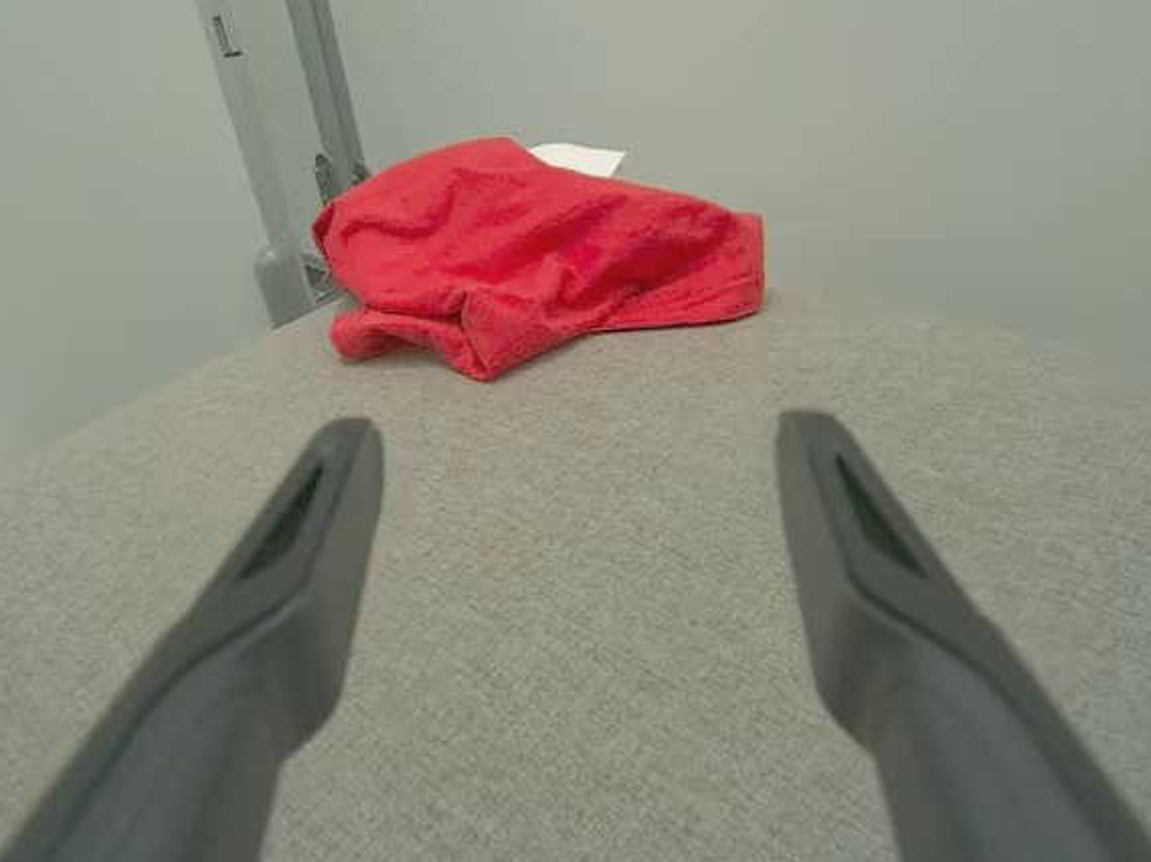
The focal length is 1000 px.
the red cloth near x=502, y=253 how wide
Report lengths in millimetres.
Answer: 175 mm
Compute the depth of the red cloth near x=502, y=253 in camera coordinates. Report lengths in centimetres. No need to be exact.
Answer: 48 cm
